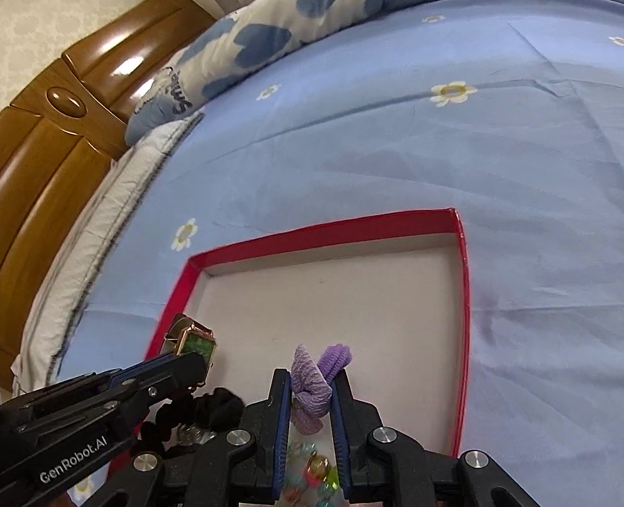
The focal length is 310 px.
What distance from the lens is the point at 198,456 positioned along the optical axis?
62 mm

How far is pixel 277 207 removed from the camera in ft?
0.865

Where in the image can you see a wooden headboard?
(26, 157)

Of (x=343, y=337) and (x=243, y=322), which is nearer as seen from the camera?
(x=343, y=337)

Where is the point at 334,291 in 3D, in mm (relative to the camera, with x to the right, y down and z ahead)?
(13, 22, 179)

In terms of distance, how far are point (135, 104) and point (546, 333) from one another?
1.249m

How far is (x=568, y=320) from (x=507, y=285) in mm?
37

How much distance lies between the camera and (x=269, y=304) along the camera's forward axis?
200mm

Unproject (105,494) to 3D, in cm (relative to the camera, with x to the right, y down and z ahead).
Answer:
(-4.8, 5.3, 4.1)

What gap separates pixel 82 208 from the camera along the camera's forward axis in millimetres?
764

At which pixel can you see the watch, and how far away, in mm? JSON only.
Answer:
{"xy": [195, 345], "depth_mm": 169}

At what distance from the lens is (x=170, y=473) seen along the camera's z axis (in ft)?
0.186

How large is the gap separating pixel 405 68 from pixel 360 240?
0.857 ft

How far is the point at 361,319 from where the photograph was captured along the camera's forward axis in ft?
0.522

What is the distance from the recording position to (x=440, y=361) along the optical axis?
0.124m

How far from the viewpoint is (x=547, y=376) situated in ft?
0.310

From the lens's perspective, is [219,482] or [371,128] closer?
[219,482]

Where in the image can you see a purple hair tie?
[311, 398]

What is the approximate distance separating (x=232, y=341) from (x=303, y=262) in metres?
0.072

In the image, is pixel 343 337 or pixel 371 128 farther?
pixel 371 128
